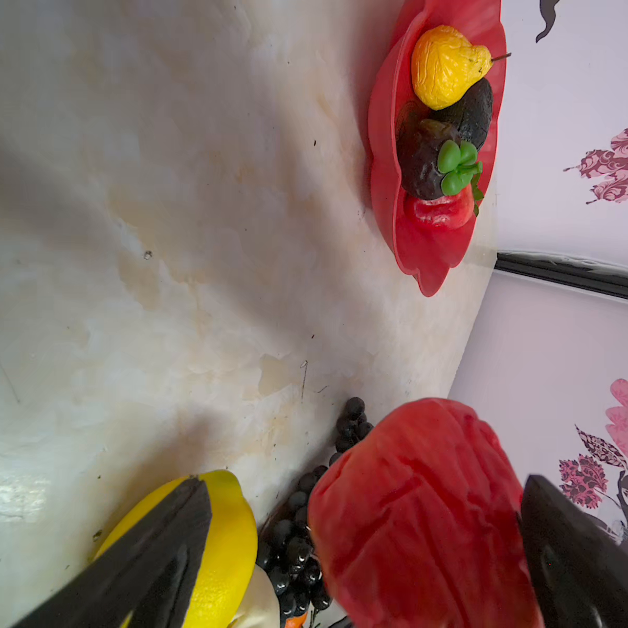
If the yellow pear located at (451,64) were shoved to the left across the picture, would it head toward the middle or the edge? The middle
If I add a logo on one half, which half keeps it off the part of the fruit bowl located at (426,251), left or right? Left
